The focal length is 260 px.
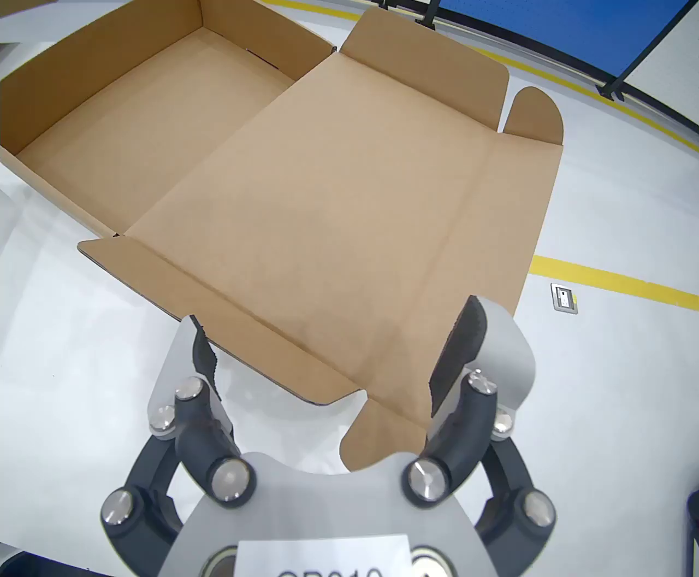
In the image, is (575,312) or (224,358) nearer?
(224,358)

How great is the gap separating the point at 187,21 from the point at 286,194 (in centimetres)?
31.1

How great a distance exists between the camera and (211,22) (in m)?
0.32

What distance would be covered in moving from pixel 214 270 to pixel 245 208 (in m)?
0.05

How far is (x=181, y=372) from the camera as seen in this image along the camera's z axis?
3.38 inches

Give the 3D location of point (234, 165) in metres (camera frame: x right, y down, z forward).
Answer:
(-0.086, -0.093, 0.207)

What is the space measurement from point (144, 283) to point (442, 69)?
317mm

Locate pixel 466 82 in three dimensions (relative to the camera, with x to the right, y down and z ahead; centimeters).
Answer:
(12.4, -19.9, 24.7)

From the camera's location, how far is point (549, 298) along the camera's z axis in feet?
1.03

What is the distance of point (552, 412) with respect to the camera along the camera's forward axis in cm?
26.0

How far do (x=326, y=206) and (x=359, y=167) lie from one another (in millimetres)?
51

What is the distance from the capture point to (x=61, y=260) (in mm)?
225

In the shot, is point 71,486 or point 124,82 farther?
point 124,82

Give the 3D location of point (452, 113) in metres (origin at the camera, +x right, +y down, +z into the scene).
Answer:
(0.117, -0.178, 0.266)

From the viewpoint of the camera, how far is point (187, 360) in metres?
0.09

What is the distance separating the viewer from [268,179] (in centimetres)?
20.7

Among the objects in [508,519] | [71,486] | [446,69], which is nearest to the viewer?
[508,519]

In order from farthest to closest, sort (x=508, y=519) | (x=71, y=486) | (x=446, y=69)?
1. (x=446, y=69)
2. (x=71, y=486)
3. (x=508, y=519)

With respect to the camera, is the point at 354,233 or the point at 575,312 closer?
the point at 354,233

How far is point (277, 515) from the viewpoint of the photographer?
5.1 cm

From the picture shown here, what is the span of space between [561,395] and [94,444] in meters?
0.43

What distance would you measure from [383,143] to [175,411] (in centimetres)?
24.7

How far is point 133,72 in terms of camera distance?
0.28 meters
